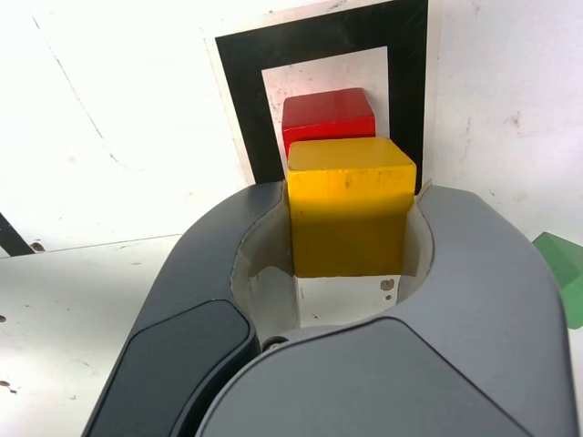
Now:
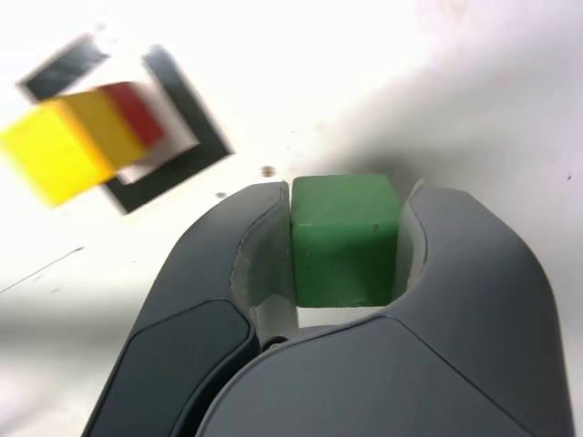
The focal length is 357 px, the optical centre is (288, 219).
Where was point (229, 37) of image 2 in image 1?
[500, 83]
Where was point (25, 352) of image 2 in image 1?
[65, 309]
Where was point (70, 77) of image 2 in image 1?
[290, 54]
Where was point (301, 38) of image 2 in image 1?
[568, 112]
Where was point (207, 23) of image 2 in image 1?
[489, 59]
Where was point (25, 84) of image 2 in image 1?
[225, 39]
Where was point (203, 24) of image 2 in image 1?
[485, 58]
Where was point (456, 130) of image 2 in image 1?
out of view
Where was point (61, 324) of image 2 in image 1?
[125, 294]
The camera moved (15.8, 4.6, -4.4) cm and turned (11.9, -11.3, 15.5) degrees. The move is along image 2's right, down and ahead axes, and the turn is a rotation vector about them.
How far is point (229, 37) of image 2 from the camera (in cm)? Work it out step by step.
In image 1: (500, 83)
Lens distortion: small
Corrected for the turn = (500, 83) rotated by (-11.9, 11.3, -15.5) degrees = (547, 87)
Shift in x = 547 − 229 = 318 px
Pixels from centre = 547 − 288 = 259 px
Depth = (focal length × move right − pixels from centre × move ahead) / shift = (357 × 15.8 − 259 × (-4.4)) / 318 = (5640.6 − (-1139.6)) / 318 = 6780.2 / 318 = 21.3 cm
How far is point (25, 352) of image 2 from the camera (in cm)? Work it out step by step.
In image 1: (65, 309)
Lens distortion: small
Corrected for the turn = (65, 309) rotated by (-11.9, 11.3, -15.5) degrees = (178, 429)
Shift in x = 178 − 25 = 153 px
Pixels from centre = 178 − 288 = -110 px
Depth = (focal length × move right − pixels from centre × move ahead) / shift = (357 × 15.8 − (-110) × (-4.4)) / 153 = (5640.6 − 484) / 153 = 5156.6 / 153 = 33.7 cm
